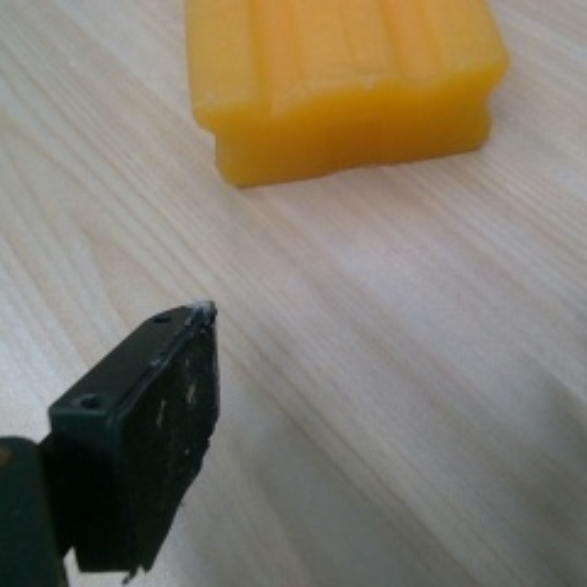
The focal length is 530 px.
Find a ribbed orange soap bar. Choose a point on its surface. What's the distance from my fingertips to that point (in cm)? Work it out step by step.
Where the fingertips would meet: at (403, 324), depth ≈ 11.2 cm
Ribbed orange soap bar: at (338, 84), depth ≈ 11.5 cm
Ahead = object depth - fingertip depth = 11.5 - 11.2 = 0.3 cm
Right of the fingertips ≈ -1.4 cm
Down from the fingertips ≈ -5.2 cm
Distance = sqrt(ahead^2 + right^2 + down^2) = sqrt(0.3^2 + (-1.4)^2 + (-5.2)^2) = 5.4 cm
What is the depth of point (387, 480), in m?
0.110
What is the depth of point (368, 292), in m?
0.127
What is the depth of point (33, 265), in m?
0.134
